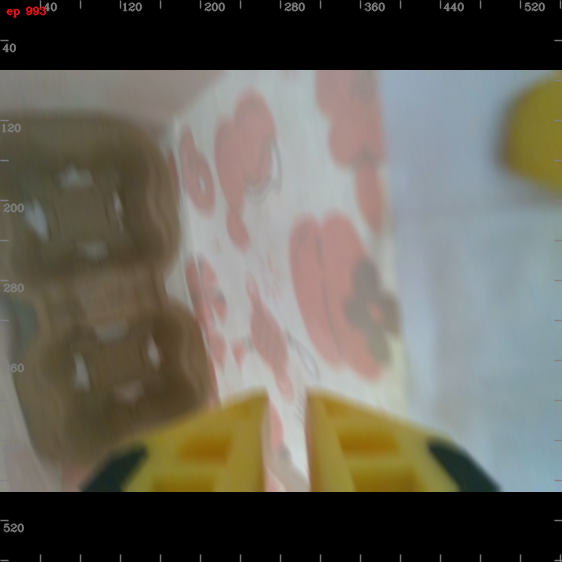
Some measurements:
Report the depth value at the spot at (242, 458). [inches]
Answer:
2.4in
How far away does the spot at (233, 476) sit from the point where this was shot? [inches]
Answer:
2.2in
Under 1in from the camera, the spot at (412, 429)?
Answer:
No
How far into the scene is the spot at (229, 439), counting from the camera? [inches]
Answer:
2.8in
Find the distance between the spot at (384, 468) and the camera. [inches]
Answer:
2.3in
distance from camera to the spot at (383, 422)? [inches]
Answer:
2.8in
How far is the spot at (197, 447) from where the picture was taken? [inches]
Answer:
2.8in
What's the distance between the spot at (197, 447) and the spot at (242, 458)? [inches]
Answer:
0.6in
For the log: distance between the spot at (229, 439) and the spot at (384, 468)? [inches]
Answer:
1.2in
